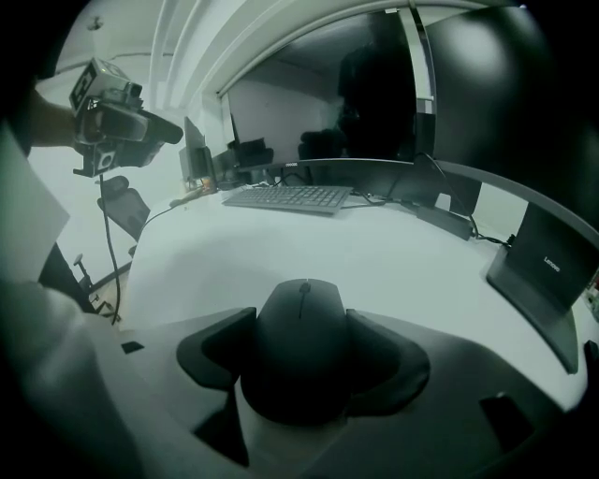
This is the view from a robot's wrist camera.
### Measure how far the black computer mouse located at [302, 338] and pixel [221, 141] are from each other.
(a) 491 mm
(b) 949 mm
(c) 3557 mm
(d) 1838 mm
d

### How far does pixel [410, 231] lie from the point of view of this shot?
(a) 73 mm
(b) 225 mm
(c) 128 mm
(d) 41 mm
b

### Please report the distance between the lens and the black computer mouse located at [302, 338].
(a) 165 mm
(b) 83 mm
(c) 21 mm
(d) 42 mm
b

